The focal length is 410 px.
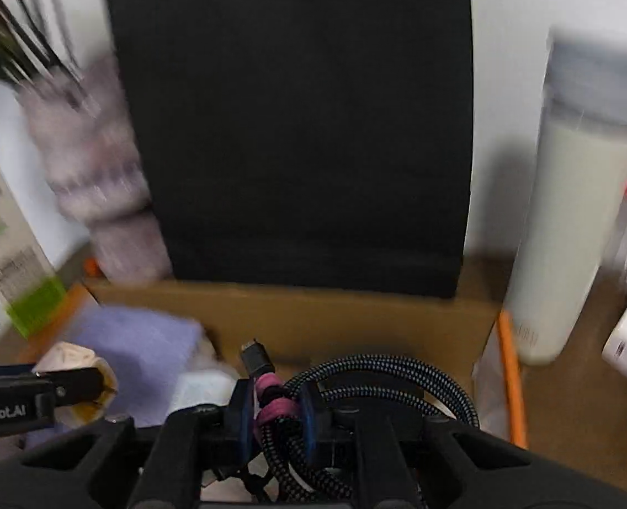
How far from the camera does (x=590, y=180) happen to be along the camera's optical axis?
0.632 feet

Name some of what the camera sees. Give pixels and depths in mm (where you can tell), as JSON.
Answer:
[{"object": "white bottle", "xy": [568, 226], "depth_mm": 216}, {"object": "coiled black braided cable", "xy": [386, 386]}]

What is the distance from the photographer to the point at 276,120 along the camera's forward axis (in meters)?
0.267

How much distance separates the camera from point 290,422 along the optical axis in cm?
11.8

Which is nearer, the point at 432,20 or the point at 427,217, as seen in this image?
the point at 432,20

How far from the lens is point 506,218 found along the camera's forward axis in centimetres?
38.0

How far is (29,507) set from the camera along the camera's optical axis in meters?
0.043

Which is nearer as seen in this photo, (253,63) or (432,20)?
(432,20)

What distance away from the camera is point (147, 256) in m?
0.397

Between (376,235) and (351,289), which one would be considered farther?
(351,289)

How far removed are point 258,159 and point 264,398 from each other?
0.199 metres

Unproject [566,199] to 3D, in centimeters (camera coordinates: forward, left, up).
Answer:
(21.0, -15.0, 3.6)

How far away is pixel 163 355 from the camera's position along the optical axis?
253 millimetres

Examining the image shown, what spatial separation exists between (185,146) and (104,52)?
4.63 inches

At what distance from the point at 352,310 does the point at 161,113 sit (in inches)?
7.85

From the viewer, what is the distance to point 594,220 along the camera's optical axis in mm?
205

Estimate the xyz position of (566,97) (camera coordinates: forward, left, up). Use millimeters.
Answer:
(182, -139, 88)

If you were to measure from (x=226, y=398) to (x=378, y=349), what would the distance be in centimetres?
11.5
